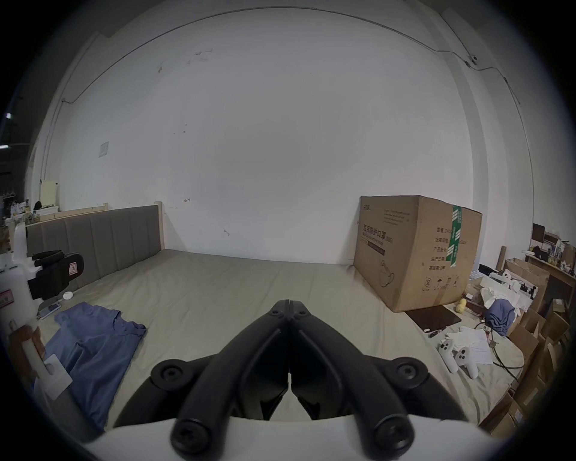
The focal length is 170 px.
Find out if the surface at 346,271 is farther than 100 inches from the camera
no
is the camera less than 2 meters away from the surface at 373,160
yes
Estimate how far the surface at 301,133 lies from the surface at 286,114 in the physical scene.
The surface at 301,133 lies at a distance from the surface at 286,114 of about 176 millimeters.
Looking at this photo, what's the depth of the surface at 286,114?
In camera coordinates, the surface at 286,114 has a depth of 1010 millimeters.
